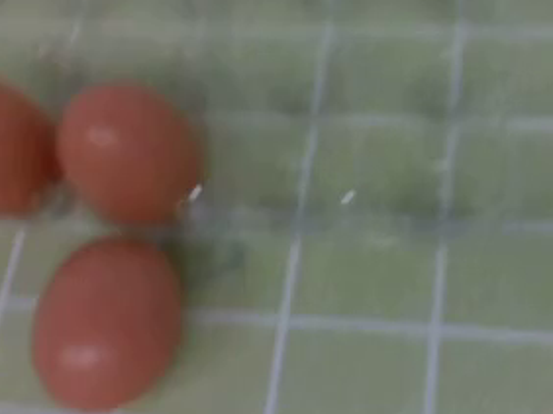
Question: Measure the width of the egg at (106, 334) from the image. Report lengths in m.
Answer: 0.043 m

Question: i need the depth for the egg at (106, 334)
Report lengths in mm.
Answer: 334 mm

